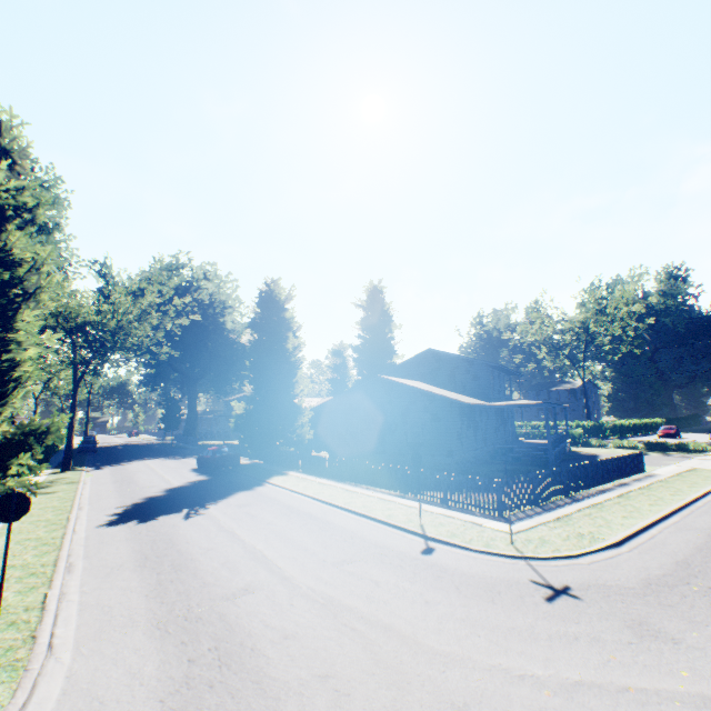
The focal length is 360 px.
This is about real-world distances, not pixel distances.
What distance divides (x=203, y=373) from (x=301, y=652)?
195ft

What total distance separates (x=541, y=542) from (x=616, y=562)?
1702mm

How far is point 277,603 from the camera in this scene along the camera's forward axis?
280 inches

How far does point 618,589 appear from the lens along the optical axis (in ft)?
24.2

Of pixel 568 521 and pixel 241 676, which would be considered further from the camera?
pixel 568 521

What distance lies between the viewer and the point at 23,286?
1441 cm

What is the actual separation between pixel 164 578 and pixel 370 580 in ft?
15.9

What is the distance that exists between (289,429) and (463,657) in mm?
25086

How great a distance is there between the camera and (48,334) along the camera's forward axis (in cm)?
1380

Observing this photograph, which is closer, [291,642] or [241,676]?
[241,676]

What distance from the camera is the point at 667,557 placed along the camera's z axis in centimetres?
902

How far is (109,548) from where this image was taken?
10.5 m

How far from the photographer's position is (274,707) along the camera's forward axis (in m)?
4.54

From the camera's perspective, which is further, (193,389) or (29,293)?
(193,389)

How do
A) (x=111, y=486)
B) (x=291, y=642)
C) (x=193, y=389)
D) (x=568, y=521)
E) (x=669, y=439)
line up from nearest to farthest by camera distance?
(x=291, y=642) < (x=568, y=521) < (x=111, y=486) < (x=669, y=439) < (x=193, y=389)

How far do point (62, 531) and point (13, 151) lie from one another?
15255 mm

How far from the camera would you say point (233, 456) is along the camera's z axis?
25.9m

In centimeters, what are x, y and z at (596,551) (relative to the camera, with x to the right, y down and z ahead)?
(632, 515, 934)

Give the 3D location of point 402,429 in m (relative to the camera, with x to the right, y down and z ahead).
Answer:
(3.30, 5.16, 24.83)

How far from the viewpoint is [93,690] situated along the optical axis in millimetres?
4883

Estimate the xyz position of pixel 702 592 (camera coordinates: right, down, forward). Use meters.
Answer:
(7.00, 4.78, 7.16)

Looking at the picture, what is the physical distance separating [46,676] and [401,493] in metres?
13.3

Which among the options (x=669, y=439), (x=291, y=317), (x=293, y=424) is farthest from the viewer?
(x=669, y=439)
